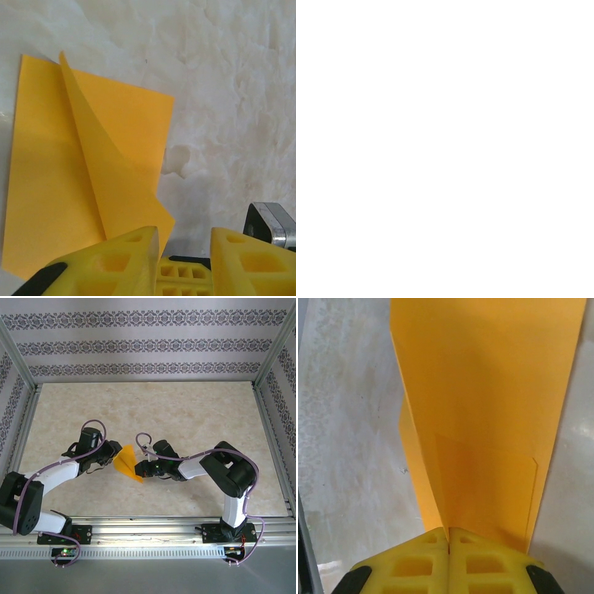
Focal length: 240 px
1. How much should the claw move across and up or down to aim at the sheet seen at [69, 160]? (Unit: cm) Use signs: + is right and down.
(-6.3, -0.9)
2. how far till the fingertips are even with the sheet seen at [69, 160]
(Unit: cm)
4.6
